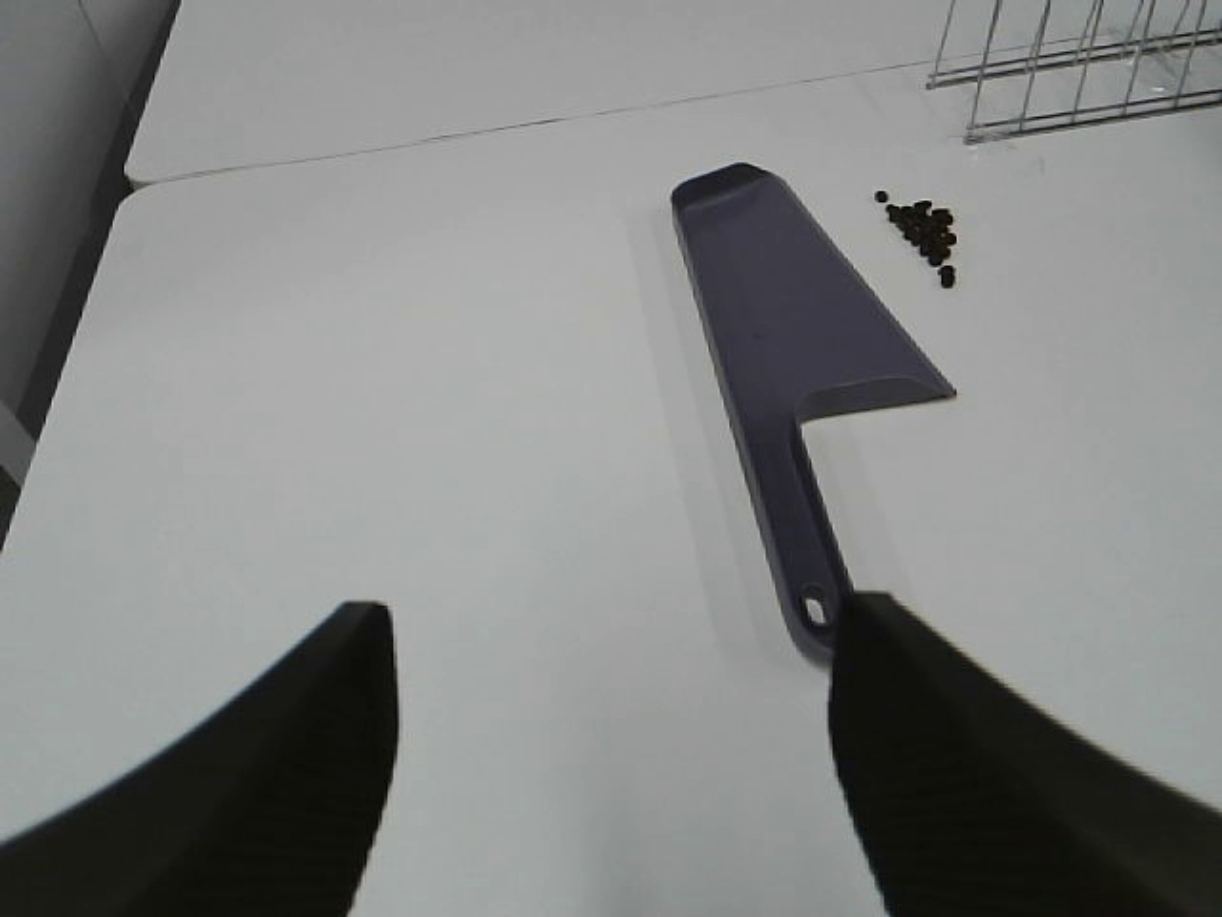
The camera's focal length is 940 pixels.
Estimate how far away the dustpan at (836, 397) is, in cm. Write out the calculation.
True size ≈ 10.6 cm
Edge pixels: (732, 427), (936, 370)
Apparent size = √((936 - 732)² + (427 - 370)²) = 212 px
Depth = focal length × true size / apparent size = 940 × 10.6 / 212 = 47.0 cm
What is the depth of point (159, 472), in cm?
46.5
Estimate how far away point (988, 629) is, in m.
0.38
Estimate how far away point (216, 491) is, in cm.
45.4
